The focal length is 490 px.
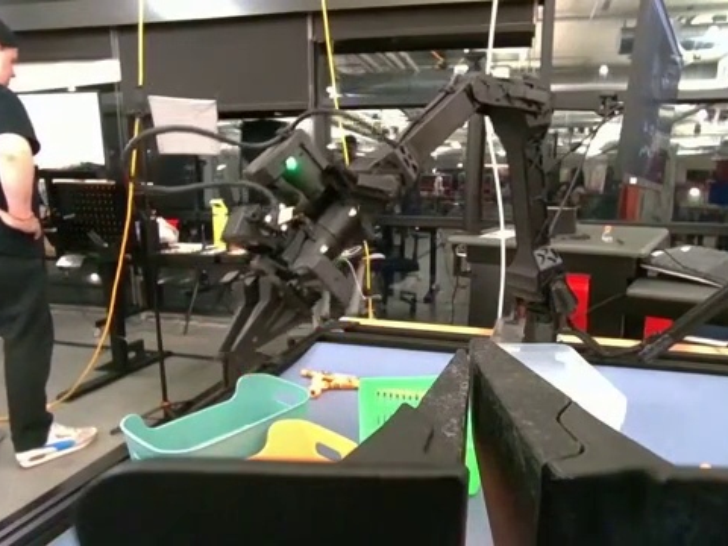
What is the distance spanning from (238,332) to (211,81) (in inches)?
134.05

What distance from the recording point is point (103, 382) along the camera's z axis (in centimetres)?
276.4

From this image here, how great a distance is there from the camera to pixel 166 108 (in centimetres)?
312.8

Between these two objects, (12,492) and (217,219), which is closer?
(12,492)

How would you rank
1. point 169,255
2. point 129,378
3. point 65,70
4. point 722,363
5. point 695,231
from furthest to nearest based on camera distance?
point 65,70, point 695,231, point 129,378, point 169,255, point 722,363

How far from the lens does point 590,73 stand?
10.551ft

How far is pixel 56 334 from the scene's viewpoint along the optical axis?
351.8cm

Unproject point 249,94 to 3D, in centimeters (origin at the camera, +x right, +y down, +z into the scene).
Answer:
(-77.1, -121.2, 343.9)

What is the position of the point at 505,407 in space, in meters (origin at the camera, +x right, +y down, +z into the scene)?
(0.022, 0.020, 0.073)

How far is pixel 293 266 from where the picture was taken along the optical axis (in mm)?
453

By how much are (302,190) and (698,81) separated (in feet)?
11.93

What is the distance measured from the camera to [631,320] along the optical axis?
3.341 feet

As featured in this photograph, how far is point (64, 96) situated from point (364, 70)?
1952 mm

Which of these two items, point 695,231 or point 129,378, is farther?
point 695,231

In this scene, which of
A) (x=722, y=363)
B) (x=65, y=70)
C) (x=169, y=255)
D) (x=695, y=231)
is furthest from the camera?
(x=65, y=70)

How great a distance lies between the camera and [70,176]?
232.7 cm

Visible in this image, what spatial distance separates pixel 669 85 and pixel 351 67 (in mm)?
2632

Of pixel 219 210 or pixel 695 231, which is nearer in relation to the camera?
pixel 219 210

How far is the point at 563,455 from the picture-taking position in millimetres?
57

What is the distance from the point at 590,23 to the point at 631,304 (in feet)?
9.69

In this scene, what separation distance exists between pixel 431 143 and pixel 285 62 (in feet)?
10.16

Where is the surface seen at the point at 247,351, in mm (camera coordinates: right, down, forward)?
(-108, 73, 473)

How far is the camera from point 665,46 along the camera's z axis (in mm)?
1050
